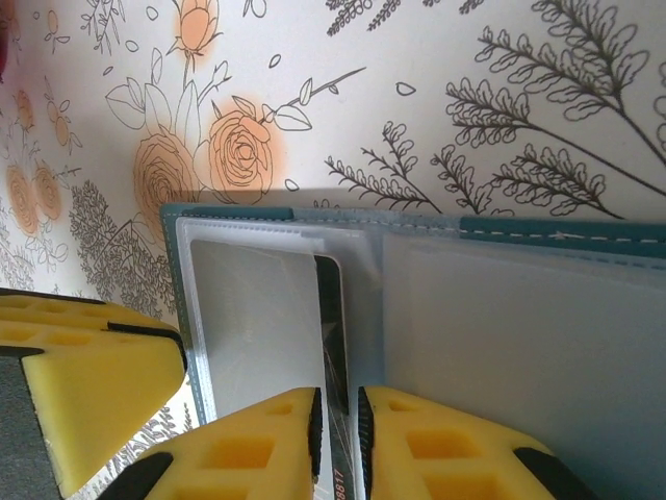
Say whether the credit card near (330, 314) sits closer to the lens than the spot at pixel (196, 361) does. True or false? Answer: True.
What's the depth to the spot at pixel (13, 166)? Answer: It's about 22.3 centimeters away.
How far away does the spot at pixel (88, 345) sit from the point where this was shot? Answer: Roughly 10.3 centimeters.
